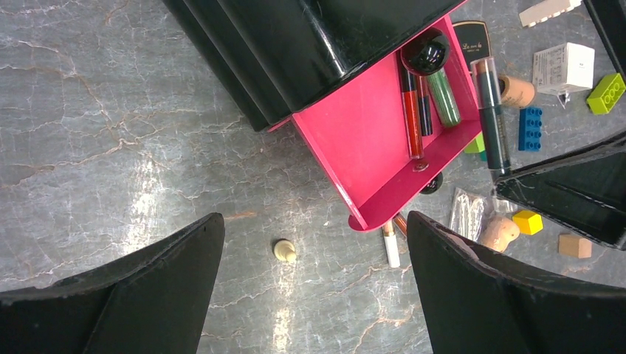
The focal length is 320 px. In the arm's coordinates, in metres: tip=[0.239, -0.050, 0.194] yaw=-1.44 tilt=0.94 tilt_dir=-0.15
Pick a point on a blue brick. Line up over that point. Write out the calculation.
Blue brick: at (531, 113)
Spot straight below the gripper: (250, 197)
Offset right in the image ≈ 0.391 m
Offset up in the image ≈ 0.108 m
Image right, in the arm's axes = (cos(yaw), sin(yaw)) = (cos(-1.44), sin(-1.44)) = (0.130, -0.991)
Image up, in the arm's axes = (-sin(yaw), cos(yaw)) = (0.991, 0.130)
Move = offset right × image right + offset up × image up = 0.391 × (0.130, -0.991) + 0.108 × (0.991, 0.130) = (0.158, -0.373) m
New position = tip + move = (0.239, -0.050) + (0.158, -0.373) = (0.397, -0.423) m
Distance to move = √(0.158² + (-0.373)²) = 0.405 m
Lined up before moving (within 0.02 m)? 0.405 ≥ 0.02, so no
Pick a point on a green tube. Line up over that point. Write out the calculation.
Green tube: at (440, 88)
Spot straight below the gripper: (250, 197)
Offset right in the image ≈ 0.166 m
Offset up in the image ≈ 0.104 m
Image right, in the arm's axes = (cos(yaw), sin(yaw)) = (cos(-1.44), sin(-1.44)) = (0.130, -0.991)
Image up, in the arm's axes = (-sin(yaw), cos(yaw)) = (0.991, 0.130)
Move = offset right × image right + offset up × image up = 0.166 × (0.130, -0.991) + 0.104 × (0.991, 0.130) = (0.125, -0.151) m
New position = tip + move = (0.239, -0.050) + (0.125, -0.151) = (0.364, -0.201) m
Distance to move = √(0.125² + (-0.151)²) = 0.196 m
Lined up before moving (within 0.02 m)? 0.196 ≥ 0.02, so no
